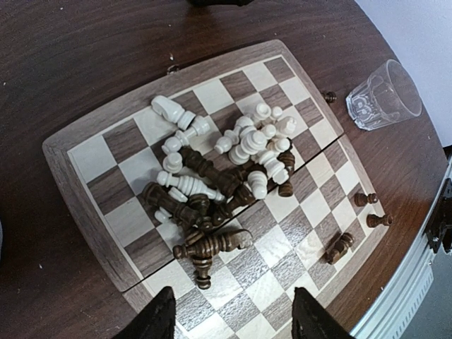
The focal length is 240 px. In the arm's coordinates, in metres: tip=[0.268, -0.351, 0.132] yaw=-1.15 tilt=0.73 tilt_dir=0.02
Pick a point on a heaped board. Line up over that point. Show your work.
Heaped board: at (71, 151)
Spot straight below the gripper: (198, 270)
Gap right in the image ≈ -0.110 m
Gap up in the image ≈ 0.089 m
Image right, in the arm's axes = (cos(yaw), sin(yaw)) = (cos(-1.15), sin(-1.15)) = (0.408, -0.913)
Image up, in the arm's axes = (-sin(yaw), cos(yaw)) = (0.913, 0.408)
Move = gap right × image right + gap up × image up = -0.110 × (0.408, -0.913) + 0.089 × (0.913, 0.408) = (0.036, 0.137) m
New position = tip + move = (0.268, -0.351) + (0.036, 0.137) = (0.304, -0.214) m
Distance to move = √(0.036² + 0.137²) = 0.142 m
Lined up before moving (within 0.02 m)? 0.142 ≥ 0.02, so no
